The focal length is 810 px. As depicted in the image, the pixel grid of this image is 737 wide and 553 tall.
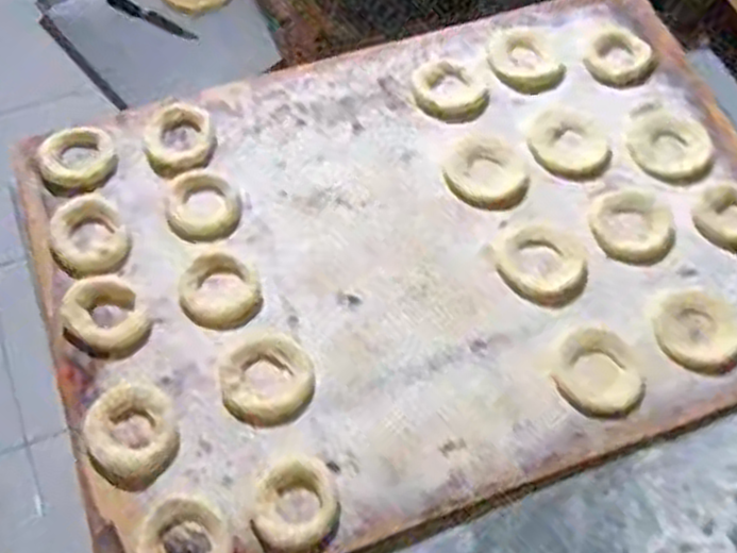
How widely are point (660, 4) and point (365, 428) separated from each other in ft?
5.575

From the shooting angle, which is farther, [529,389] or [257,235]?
[257,235]

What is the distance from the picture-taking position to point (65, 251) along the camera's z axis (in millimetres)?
663

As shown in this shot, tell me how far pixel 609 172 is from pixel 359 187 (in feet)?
0.723

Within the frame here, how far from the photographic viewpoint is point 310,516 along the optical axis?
562mm

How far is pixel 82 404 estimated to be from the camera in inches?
23.32

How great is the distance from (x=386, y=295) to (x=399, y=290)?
11 mm

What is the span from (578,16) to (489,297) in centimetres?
32.6

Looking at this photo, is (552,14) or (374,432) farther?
(552,14)

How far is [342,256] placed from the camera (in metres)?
0.669

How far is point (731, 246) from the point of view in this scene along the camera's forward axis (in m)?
0.669

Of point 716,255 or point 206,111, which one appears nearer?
point 716,255

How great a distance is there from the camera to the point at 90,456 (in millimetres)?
573

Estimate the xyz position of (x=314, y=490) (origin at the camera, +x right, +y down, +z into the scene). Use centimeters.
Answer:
(-3.8, 15.1, 57.1)

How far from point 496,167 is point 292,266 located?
7.90 inches

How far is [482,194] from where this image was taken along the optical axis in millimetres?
699

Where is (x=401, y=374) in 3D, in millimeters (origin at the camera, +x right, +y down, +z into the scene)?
(25, 75, 615)

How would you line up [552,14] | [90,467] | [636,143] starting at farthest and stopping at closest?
[552,14]
[636,143]
[90,467]

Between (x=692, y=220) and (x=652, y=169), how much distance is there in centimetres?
6.0

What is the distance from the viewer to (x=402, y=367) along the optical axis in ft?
2.031

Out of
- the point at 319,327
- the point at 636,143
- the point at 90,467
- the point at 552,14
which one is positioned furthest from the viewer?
the point at 552,14

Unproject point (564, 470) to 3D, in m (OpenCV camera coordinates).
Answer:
(0.142, 0.141, 0.584)

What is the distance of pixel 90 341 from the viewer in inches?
24.56
